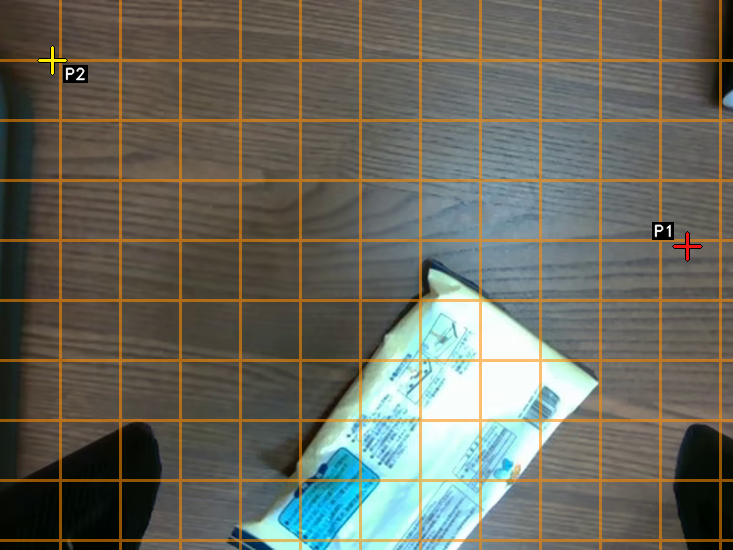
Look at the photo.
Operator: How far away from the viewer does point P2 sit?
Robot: 338 millimeters
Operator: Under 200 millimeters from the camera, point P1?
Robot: no
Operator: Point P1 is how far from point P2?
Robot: 445 millimeters
